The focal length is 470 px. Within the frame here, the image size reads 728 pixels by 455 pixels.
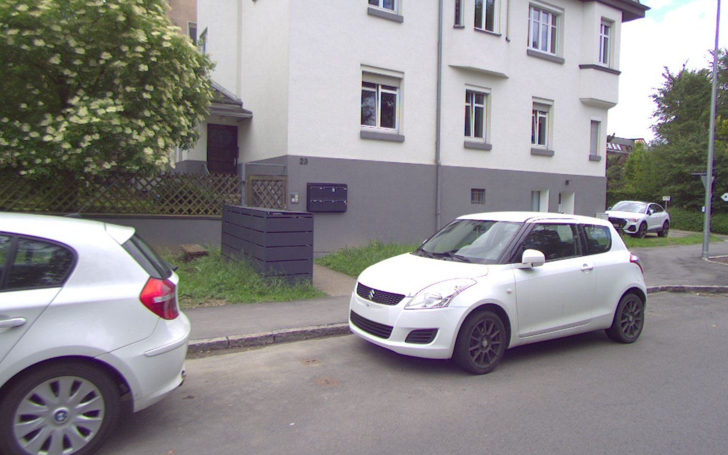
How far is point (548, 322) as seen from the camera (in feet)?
16.2

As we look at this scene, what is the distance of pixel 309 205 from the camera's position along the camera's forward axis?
12.3 metres

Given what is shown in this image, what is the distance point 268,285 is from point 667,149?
32480 millimetres

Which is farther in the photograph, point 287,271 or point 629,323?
point 287,271

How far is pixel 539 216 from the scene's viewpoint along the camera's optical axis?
17.7 m

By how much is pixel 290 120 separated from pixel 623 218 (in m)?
15.6

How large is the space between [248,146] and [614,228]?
15.7m

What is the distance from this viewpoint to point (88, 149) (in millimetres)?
8202

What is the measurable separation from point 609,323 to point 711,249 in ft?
54.2

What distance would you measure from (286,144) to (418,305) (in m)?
8.44

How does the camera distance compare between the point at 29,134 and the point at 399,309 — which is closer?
the point at 399,309

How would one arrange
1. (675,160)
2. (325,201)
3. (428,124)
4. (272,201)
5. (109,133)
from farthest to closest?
(675,160) → (428,124) → (325,201) → (272,201) → (109,133)

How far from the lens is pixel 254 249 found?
7753 millimetres

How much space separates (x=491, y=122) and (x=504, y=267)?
12.1 metres

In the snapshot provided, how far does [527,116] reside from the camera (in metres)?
16.8

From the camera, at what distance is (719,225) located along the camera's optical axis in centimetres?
2827

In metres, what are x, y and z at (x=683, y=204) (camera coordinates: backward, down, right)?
(-30.46, -1.43, 20.34)

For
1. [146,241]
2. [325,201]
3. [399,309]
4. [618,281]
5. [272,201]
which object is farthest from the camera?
[325,201]

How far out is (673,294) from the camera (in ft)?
32.7

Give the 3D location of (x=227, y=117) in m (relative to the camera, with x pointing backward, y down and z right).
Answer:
(-15.15, -3.45, -4.47)

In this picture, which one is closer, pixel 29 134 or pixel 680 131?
pixel 29 134

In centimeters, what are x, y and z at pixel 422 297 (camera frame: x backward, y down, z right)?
(-459, 65, 56)

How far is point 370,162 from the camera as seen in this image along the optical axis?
44.0 ft
